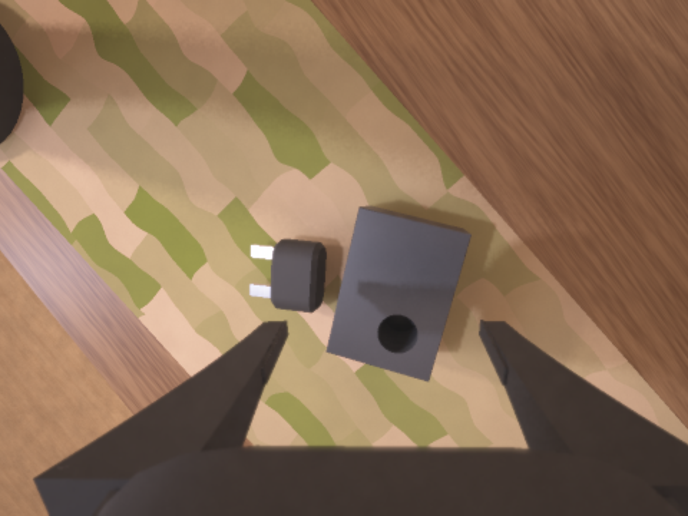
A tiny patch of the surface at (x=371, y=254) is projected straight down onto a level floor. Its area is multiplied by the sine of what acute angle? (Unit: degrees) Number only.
90
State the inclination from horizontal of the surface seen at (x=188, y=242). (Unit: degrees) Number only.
0
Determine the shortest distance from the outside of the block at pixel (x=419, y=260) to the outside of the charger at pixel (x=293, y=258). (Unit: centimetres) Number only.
1.3
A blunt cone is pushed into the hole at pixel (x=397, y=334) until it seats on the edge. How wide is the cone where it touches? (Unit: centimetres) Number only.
1.9
